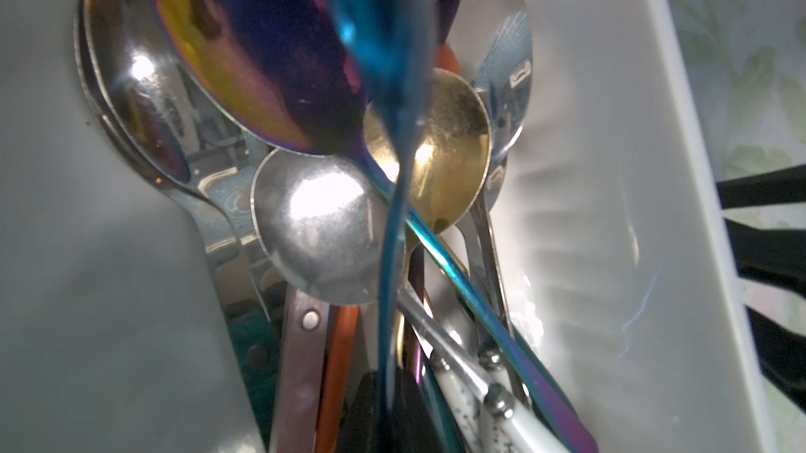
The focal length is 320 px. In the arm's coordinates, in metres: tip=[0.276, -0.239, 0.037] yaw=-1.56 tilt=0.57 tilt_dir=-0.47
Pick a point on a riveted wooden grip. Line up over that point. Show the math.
Riveted wooden grip: at (308, 335)
Spot straight below the gripper: (368, 341)
Offset right in the picture ≈ -0.023 m
Offset up in the picture ≈ 0.013 m
Picture right, in the arm's axes = (cos(yaw), sin(yaw)) = (cos(-1.56), sin(-1.56)) = (0.011, -1.000)
Picture up, in the arm's axes = (-sin(yaw), cos(yaw)) = (1.000, 0.011)
Move = offset right × picture right + offset up × picture up = -0.023 × (0.011, -1.000) + 0.013 × (1.000, 0.011) = (0.013, 0.023) m
New position = tip + move = (0.276, -0.239) + (0.013, 0.023) = (0.289, -0.216) m
Length of the move = √(0.013² + 0.023²) = 0.026 m
Lined up to begin with (within 0.02 m)? 0.026 ≥ 0.02, so no
